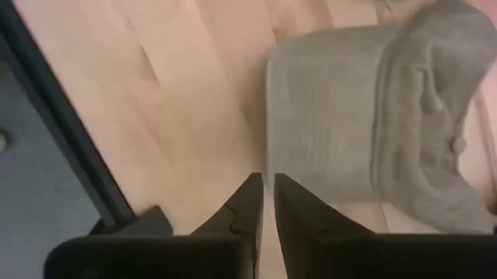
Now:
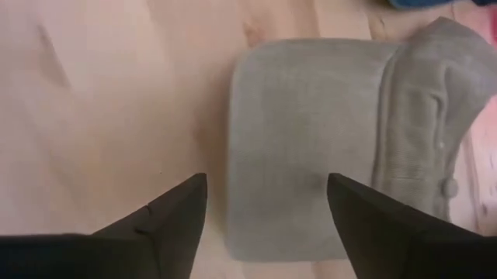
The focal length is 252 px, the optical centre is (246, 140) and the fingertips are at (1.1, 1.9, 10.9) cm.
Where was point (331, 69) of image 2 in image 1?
[339, 53]
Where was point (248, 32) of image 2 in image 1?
[276, 30]
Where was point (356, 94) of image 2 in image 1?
[359, 72]
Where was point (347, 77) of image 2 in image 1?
[352, 58]
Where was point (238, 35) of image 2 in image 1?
[268, 33]
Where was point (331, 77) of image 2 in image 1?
[339, 59]
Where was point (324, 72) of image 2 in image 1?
[333, 55]
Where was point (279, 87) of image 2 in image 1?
[301, 74]
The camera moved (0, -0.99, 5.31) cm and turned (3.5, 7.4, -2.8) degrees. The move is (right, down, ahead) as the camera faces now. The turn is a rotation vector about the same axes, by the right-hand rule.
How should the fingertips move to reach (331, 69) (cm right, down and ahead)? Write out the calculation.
Match in image 1: (339, 53)
Lens distortion: small
With the camera's turn undone = (339, 53) rotated by (-3.5, -7.4, 2.8) degrees = (306, 76)
Disparity in x = 306 - 331 = -25 px
Pixels from centre = 306 - 246 = 60 px
Depth = (focal length * move right - pixels from centre * move ahead) / disparity = (252 * 0 - 60 * 5.31) / (-25) = (0 - 318.6) / (-25) = -318.6 / (-25) = 12.7 cm
Right of the camera = (x - centre x) * depth / focal length = (331 - 246) * 12.7 / 252 = 4.3 cm
Down from the camera = (y - centre y) * depth / focal length = (69 - 140) * 12.7 / 252 = -3.6 cm
From the fingertips = (right, down, depth) - fingertips = (4.3, -3.6, 12.7) - (1.1, 1.9, 10.9) = (3.2, -5.5, 1.8) cm
If I closed now, would that point be between the fingertips? no
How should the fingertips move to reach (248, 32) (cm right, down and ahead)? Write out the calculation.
Match in image 1: (276, 30)
Lens distortion: small
With the camera's turn undone = (276, 30) rotated by (-3.5, -7.4, 2.8) degrees = (248, 49)
Disparity in y = 49 - 32 = 17 px
Pixels from centre = 49 - 140 = -91 px
Depth = (focal length * move down - pixels from centre * move ahead) / disparity = (252 * (-0.99) - (-91) * 5.31) / 17 = (-249.48 - (-483.21)) / 17 = 233.73 / 17 = 13.7 cm
Right of the camera = (x - centre x) * depth / focal length = (248 - 246) * 13.7 / 252 = 0.1 cm
Down from the camera = (y - centre y) * depth / focal length = (32 - 140) * 13.7 / 252 = -5.9 cm
From the fingertips = (right, down, depth) - fingertips = (0.1, -5.9, 13.7) - (1.1, 1.9, 10.9) = (-1.0, -7.8, 2.8) cm
If I closed now, would that point be between the fingertips? no
